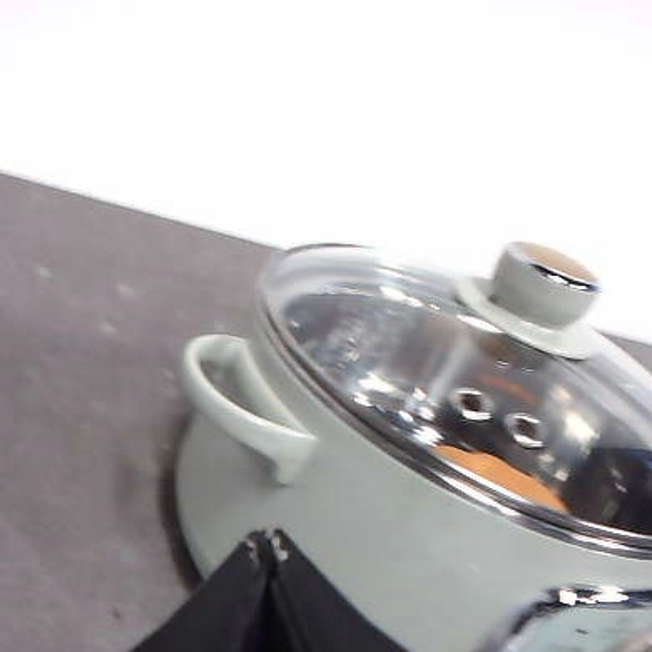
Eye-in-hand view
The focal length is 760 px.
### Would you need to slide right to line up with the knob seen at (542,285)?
Yes

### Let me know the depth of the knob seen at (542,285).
32.2 cm

